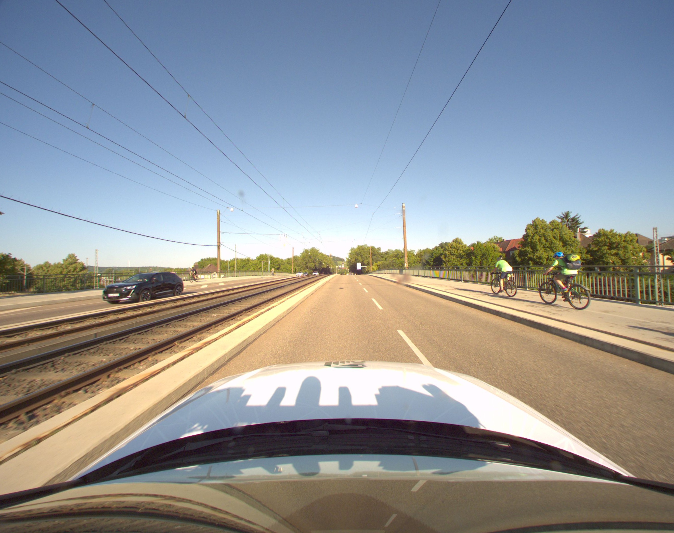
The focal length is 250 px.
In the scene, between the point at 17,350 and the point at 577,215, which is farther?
the point at 577,215

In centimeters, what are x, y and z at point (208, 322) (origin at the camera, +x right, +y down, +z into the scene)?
(-370, 158, 701)

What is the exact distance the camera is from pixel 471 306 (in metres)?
9.15

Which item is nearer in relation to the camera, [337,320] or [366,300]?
[337,320]

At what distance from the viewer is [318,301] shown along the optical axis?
437 inches

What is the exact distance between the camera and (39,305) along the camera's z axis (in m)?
13.0

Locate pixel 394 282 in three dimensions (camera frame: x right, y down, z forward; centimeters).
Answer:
(495, 160, 2369)

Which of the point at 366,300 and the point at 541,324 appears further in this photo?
the point at 366,300

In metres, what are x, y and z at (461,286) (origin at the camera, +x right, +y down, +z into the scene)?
(7.04, 1.27, 14.77)

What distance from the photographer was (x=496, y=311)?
7.69 meters

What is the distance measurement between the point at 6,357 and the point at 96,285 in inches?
872

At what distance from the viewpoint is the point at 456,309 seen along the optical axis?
863 cm

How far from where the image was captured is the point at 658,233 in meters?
38.4

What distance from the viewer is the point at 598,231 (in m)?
54.8

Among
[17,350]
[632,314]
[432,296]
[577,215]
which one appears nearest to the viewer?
[17,350]

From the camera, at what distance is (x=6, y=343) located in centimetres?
544

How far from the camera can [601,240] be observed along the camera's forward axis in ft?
175

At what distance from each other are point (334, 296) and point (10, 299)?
17.7m

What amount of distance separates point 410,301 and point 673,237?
275 feet

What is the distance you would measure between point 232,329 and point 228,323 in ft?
4.42

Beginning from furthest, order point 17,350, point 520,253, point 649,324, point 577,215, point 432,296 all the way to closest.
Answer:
point 577,215 > point 520,253 > point 432,296 > point 649,324 > point 17,350

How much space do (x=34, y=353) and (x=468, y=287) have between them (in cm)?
1575

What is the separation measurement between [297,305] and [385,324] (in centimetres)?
448
